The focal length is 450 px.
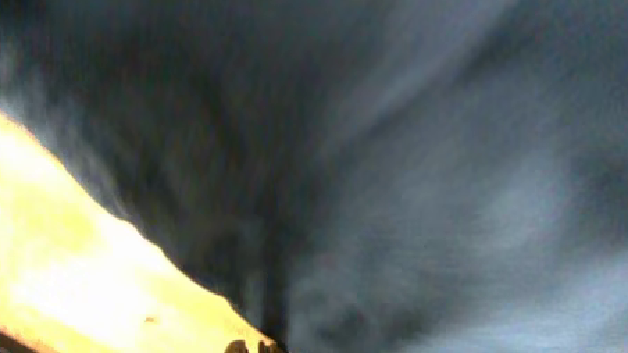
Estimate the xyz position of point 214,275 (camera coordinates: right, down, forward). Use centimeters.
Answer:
(-2.6, 2.6, 11.4)

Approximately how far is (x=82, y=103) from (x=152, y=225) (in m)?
0.034

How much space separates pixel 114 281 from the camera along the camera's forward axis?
0.417ft

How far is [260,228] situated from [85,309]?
0.080 meters

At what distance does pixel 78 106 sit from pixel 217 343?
0.077 m

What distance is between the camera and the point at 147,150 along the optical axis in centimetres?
9.8

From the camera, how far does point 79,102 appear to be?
95 millimetres

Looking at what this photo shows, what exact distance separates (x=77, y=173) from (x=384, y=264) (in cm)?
7.7

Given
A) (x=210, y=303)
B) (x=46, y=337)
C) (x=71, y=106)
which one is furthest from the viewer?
(x=46, y=337)

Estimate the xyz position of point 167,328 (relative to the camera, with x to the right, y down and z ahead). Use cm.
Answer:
(-4.5, 4.7, 13.3)

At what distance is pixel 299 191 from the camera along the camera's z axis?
0.098 m

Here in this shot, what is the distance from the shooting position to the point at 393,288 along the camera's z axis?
105mm

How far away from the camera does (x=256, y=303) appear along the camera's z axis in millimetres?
116

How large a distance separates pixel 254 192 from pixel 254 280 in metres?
0.026

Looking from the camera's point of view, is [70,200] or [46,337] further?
[46,337]

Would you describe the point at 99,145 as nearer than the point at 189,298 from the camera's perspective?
Yes

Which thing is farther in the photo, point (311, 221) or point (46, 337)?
point (46, 337)

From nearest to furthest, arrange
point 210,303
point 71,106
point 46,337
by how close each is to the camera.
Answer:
point 71,106 → point 210,303 → point 46,337

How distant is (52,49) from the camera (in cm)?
8.9

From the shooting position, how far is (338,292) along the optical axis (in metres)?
0.110

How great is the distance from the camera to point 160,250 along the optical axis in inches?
4.49

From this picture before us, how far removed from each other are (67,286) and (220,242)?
66 mm

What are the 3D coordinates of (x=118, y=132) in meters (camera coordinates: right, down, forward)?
(-0.044, -0.010, 0.097)
